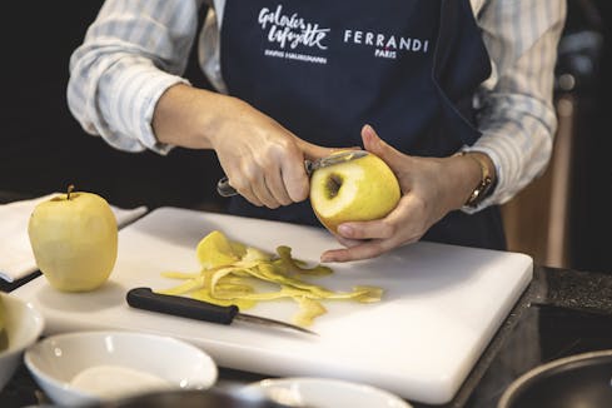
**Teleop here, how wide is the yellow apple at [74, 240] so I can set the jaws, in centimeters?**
7.1

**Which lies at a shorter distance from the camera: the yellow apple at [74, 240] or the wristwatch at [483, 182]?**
yellow apple

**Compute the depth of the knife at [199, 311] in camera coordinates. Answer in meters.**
1.311

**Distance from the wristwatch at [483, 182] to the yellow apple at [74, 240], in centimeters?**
42.5

